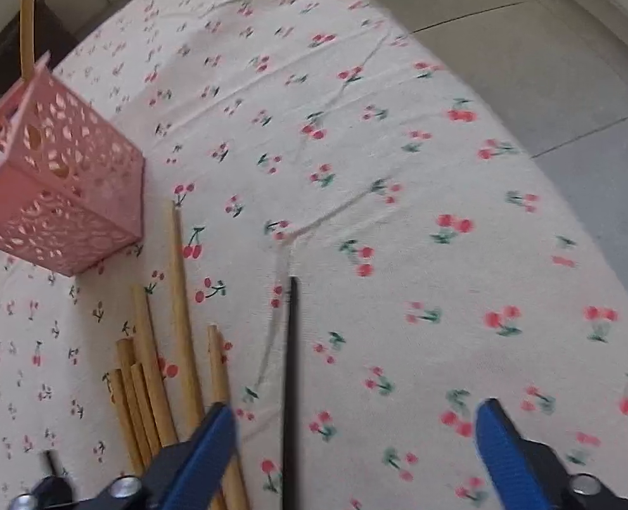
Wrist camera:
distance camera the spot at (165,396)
~17.6 centimeters
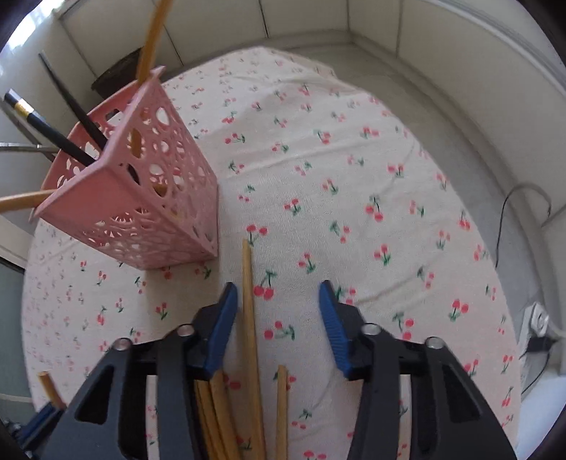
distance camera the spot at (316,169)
~16.1 centimeters
